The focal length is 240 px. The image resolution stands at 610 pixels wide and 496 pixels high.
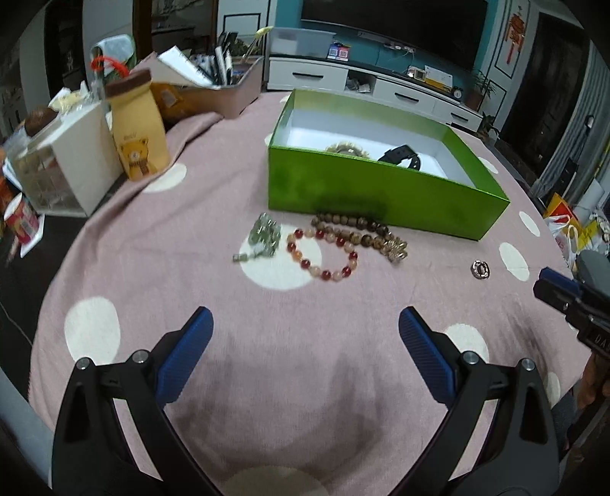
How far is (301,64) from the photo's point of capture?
138.8 cm

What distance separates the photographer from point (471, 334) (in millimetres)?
169

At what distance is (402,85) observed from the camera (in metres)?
1.484

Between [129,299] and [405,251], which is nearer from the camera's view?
[129,299]

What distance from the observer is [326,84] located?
1.525m

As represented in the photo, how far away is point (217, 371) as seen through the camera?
136 mm

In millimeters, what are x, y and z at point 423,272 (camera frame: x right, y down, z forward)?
(118, 30, 210)

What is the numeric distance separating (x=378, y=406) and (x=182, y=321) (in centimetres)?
15.7

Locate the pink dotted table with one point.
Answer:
[305,382]

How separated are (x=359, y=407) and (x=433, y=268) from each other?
0.155 meters

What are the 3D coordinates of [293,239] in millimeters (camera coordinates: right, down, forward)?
(-10, -2, 213)

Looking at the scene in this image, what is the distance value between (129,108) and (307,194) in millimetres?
232

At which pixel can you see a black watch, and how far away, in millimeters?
(402, 155), 228 millimeters

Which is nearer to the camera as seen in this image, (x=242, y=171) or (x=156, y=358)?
(x=156, y=358)

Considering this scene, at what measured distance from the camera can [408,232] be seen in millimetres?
240

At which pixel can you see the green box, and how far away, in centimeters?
[381, 198], 21.4 centimeters

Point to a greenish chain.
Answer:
(263, 237)

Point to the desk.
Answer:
[114,267]

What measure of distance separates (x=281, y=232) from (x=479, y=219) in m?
0.230

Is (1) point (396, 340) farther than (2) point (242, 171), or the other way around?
(2) point (242, 171)

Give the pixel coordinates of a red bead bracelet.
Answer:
(322, 250)

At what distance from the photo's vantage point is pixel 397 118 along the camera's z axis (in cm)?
32.7

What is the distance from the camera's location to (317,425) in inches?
4.74
